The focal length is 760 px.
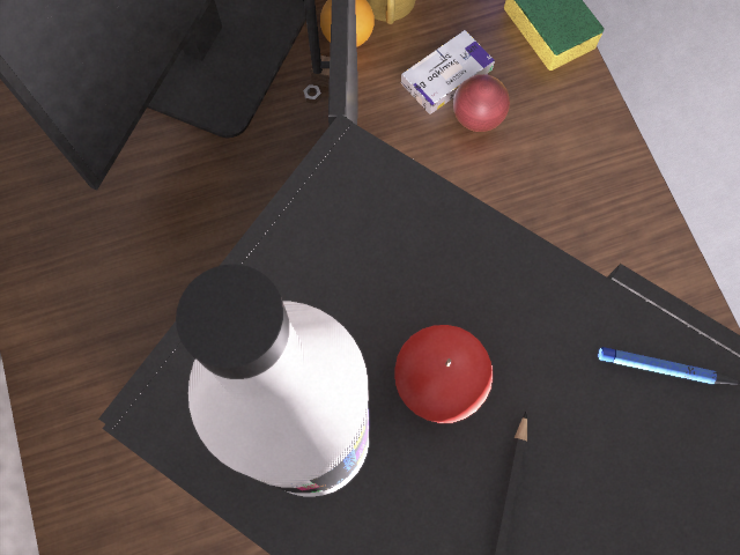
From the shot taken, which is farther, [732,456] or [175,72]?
[175,72]

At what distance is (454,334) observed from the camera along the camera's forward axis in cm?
46.6

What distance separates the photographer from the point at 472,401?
1.505 ft

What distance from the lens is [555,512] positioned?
0.482 m

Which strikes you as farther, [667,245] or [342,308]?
[667,245]

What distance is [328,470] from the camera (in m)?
0.339

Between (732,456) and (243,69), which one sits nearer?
(732,456)

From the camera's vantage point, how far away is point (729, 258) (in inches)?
62.81

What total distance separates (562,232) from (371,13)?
354 millimetres

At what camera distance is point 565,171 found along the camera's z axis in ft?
2.980

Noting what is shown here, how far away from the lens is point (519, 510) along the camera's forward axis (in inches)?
18.98

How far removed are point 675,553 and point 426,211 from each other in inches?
10.92

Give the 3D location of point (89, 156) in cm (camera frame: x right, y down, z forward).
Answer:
(-28.5, -12.3, 76.8)

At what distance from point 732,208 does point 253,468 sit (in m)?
1.581

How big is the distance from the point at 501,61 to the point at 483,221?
18.92 inches

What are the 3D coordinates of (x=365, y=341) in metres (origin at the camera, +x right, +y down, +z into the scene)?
(-0.003, 0.044, 0.517)

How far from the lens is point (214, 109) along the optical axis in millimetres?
925
